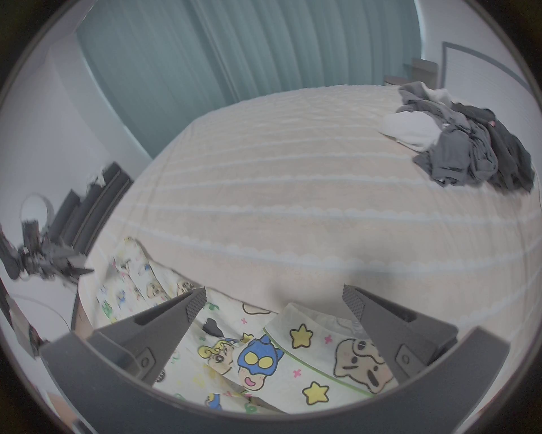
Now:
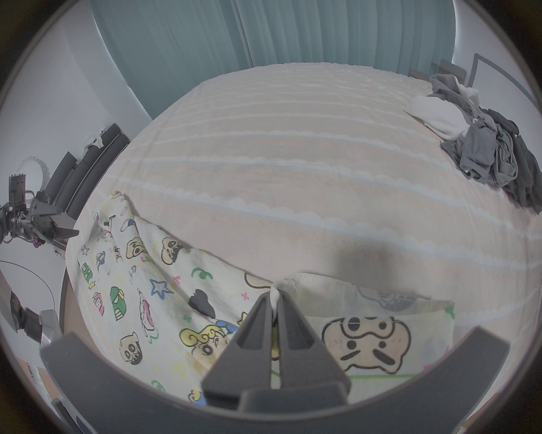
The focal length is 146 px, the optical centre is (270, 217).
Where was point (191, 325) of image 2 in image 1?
[206, 342]
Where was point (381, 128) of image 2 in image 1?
[352, 159]
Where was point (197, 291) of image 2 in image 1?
[208, 319]
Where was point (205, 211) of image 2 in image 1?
[209, 256]
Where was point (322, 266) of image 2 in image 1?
[300, 296]
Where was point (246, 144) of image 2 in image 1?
[236, 192]
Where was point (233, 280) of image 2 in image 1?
[235, 310]
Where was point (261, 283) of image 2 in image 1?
[255, 310]
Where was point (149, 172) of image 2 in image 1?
[156, 218]
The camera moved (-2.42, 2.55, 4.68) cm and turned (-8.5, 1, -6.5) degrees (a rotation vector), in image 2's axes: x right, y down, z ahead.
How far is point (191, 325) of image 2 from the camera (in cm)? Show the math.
In image 1: (206, 342)
Lens distortion: too large to triangulate
Depth by eye ≈ 9.9 cm
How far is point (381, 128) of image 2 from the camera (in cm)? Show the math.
In image 1: (352, 159)
Lens distortion: too large to triangulate
Depth by eye ≈ 20.3 cm
